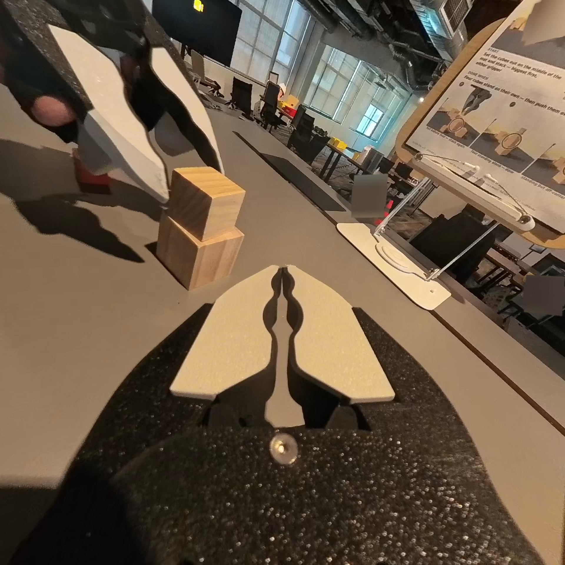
I need the actual distance from the instruction board @ (495, 122) to the spot at pixel (144, 295), not the on-screen one. Give it in cm.
Answer:
Roughly 54.7 cm
Need depth of the spot at pixel (332, 287) from the camera. Give it in cm.
Answer:
Roughly 31.0 cm
Is the spot at pixel (405, 148) or is the spot at pixel (455, 6) the farther one from the camera?
Answer:
The spot at pixel (455, 6)
Is distance camera to the instruction board @ (495, 122) smaller than 20 cm? (Y/N)
Answer:
N
How much distance lies between the spot at pixel (488, 468) and the spot at pixel (405, 148), point to point, in cm?
Answer:
Roughly 49.1 cm
Please tell me the depth of the spot at pixel (537, 347) as seen from the camera. Give it in cm.
Answer:
Roughly 154.8 cm
What's the distance from my viewpoint to the spot at pixel (144, 295), in cm?
Answer:
Roughly 18.9 cm
